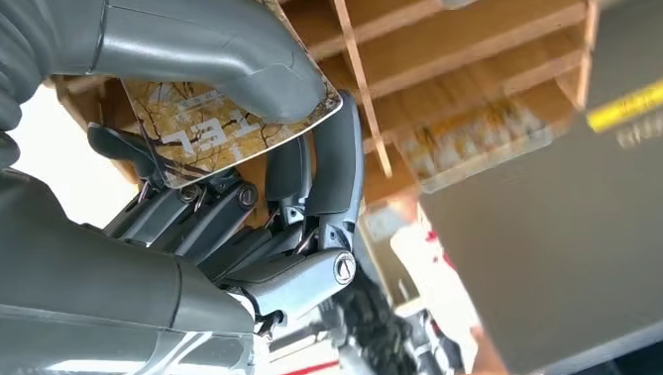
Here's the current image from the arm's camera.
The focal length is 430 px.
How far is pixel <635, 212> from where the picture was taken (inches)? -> 11
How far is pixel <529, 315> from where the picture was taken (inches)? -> 11
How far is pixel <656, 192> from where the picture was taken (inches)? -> 11
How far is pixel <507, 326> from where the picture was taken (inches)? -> 11
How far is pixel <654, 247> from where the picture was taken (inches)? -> 10
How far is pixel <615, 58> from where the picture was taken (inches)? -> 13
